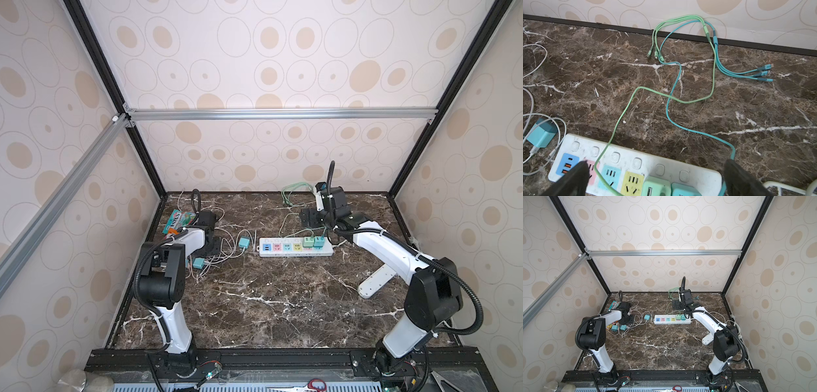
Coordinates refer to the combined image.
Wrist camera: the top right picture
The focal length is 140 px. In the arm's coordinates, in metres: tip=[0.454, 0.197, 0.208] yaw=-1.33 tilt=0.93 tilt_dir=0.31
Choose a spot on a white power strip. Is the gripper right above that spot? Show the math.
White power strip: at (700, 177)
Spot straight below the gripper: (664, 164)
Gap right in the picture ~ 0.059 m
Gap up in the picture ~ -0.019 m
Picture right, in the arm's axes = (cos(yaw), sin(yaw)) = (cos(-1.33), sin(-1.33)) = (0.238, -0.971)
Picture up, in the arm's axes = (-sin(yaw), cos(yaw)) = (0.971, 0.238)
Move = gap right * picture right + gap up * picture up = 0.059 * (0.238, -0.971) + (-0.019) * (0.971, 0.238) = (-0.004, -0.062) m
New position = tip + move = (0.454, 0.197) + (-0.004, -0.062) = (0.450, 0.135) m
Distance to move = sqrt((-0.004)**2 + (-0.062)**2) = 0.062 m
Lined up (within 0.02 m)? 0.062 >= 0.02, so no
